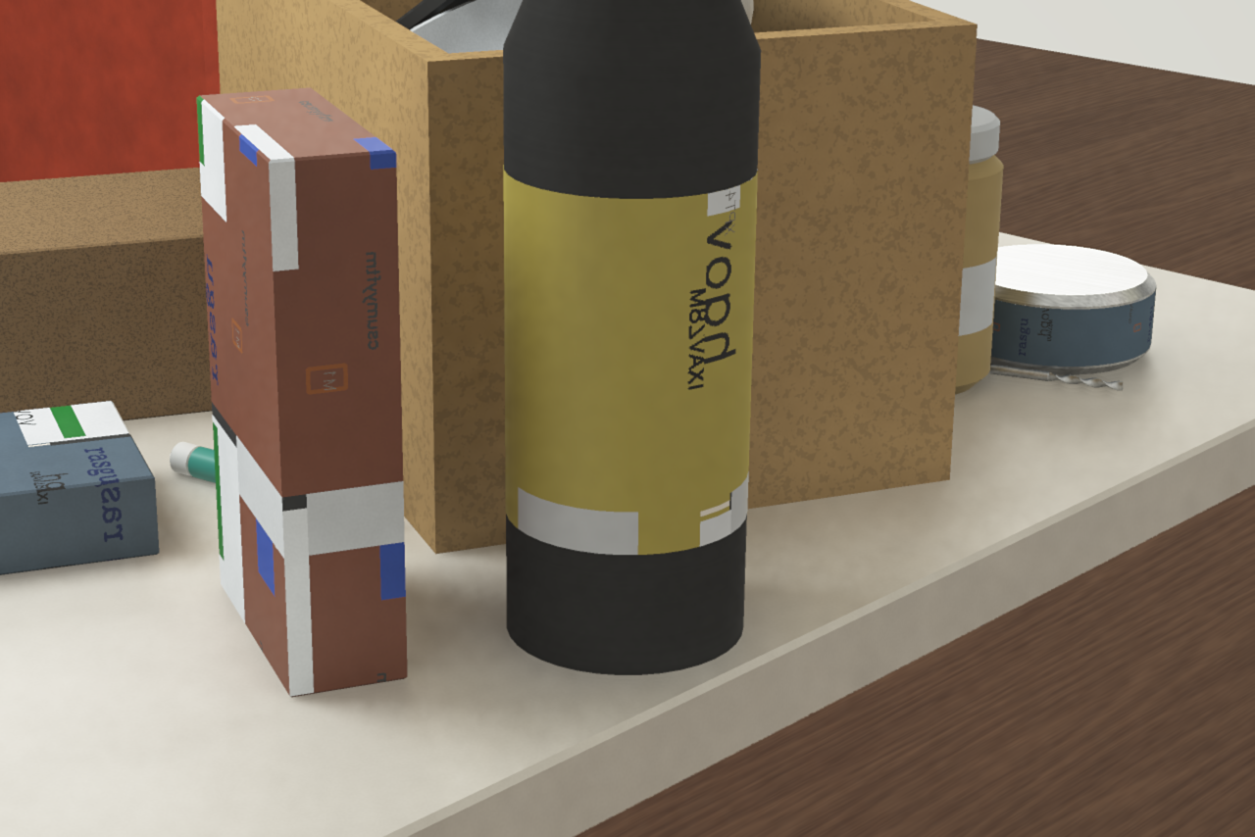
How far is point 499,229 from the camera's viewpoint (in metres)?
0.80

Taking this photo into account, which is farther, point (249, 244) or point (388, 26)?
point (388, 26)

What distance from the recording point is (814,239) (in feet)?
2.77

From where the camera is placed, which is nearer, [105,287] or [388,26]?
[388,26]

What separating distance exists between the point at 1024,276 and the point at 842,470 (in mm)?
190

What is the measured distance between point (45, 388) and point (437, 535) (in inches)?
7.83

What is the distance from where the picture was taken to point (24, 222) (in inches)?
37.41

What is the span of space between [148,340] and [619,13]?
331 millimetres

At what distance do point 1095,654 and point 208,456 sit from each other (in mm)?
2017

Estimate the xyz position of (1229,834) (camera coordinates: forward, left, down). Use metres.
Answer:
(2.378, -0.590, 0.408)

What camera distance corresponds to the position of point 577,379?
2.335ft

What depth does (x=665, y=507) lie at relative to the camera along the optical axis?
2.376 feet

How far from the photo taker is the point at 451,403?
2.665 feet

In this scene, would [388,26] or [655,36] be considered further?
[388,26]

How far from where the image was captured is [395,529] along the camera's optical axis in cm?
71.9

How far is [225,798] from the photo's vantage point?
666mm

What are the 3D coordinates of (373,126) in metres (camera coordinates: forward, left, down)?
(0.838, 0.088, -0.101)
